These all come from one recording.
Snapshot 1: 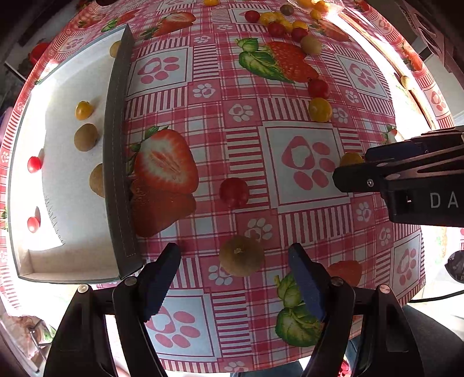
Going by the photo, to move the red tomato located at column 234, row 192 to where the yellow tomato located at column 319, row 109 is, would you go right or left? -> right
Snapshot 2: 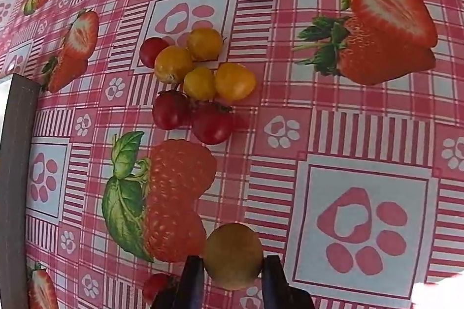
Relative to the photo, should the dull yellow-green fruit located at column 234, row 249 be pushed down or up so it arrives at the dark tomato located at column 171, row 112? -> up
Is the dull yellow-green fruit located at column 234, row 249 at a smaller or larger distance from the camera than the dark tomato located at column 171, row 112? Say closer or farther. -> closer
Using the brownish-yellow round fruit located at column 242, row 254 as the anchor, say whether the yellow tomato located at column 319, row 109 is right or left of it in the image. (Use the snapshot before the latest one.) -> right
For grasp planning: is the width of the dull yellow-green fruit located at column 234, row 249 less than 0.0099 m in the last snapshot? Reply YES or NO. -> NO
